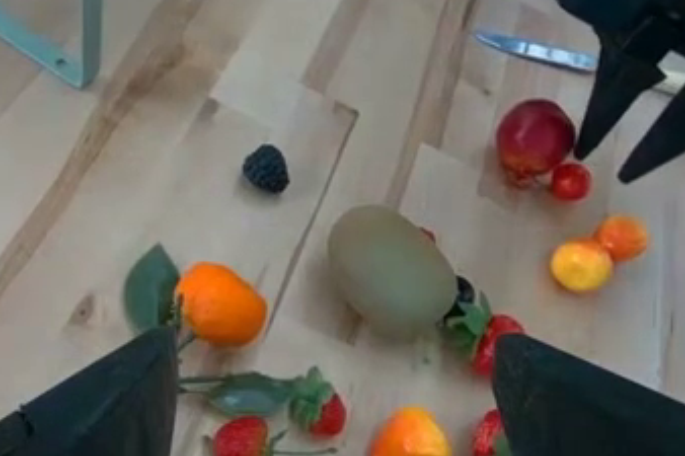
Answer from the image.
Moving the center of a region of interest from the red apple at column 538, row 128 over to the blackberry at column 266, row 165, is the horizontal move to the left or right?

left

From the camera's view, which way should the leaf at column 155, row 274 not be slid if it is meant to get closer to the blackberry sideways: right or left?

left

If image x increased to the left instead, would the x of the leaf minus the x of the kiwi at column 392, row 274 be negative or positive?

positive

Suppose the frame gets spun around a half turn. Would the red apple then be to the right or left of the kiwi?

left

